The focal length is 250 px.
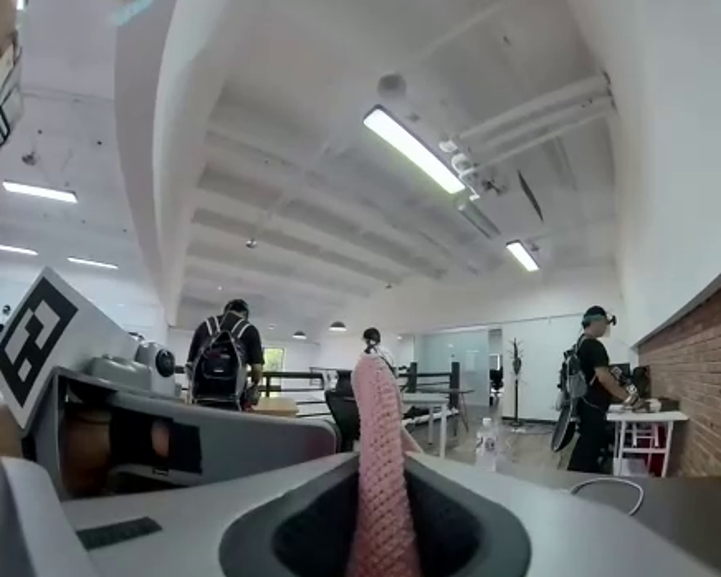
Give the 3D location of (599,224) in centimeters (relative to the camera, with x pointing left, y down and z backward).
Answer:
(-352.1, -111.8, -277.8)

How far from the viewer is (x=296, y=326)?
18.921 feet

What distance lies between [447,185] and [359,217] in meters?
1.98

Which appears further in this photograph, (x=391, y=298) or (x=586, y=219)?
(x=391, y=298)

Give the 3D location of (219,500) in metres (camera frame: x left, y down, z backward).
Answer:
(0.038, 0.052, -0.045)

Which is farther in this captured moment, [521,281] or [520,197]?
[521,281]

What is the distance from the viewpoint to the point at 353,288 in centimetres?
608.4

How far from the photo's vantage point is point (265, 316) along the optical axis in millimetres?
5695

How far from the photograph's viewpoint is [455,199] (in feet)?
9.01

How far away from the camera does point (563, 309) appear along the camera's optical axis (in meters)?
4.17

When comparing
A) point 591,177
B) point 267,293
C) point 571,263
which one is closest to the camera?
point 591,177

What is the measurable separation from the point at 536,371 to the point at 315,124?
18.640 feet

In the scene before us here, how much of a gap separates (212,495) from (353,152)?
10.594 feet

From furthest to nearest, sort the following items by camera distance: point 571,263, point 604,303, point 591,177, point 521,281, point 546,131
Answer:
point 521,281, point 571,263, point 604,303, point 591,177, point 546,131

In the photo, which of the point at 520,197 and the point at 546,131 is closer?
the point at 546,131

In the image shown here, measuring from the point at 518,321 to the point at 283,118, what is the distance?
5.55 metres

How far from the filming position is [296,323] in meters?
5.80

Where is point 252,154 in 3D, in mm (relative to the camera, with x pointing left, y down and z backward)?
(1299, -1620, -2779)

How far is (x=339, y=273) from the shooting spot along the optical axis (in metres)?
5.64

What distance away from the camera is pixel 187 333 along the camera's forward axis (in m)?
5.20

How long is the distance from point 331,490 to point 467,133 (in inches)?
89.77

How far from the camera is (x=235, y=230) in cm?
407.7

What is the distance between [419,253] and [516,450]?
412.9 cm
